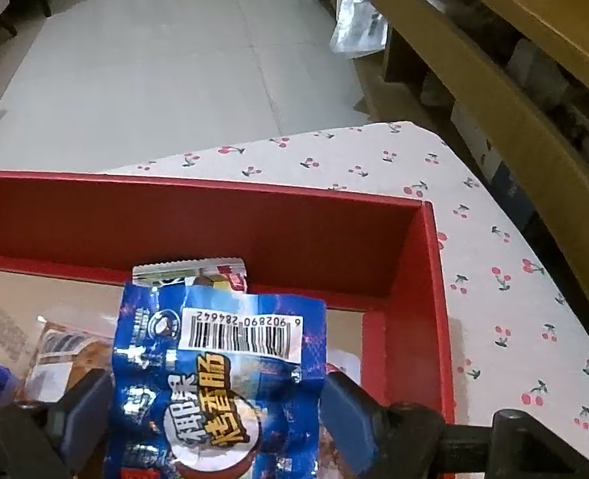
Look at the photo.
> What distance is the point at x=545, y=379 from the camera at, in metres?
0.231m
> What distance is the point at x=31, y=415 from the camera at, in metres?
0.085m
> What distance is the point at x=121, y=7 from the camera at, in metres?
1.322m
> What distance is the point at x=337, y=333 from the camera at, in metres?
0.239m
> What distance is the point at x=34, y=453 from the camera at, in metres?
0.066m
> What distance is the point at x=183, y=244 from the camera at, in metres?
0.233m
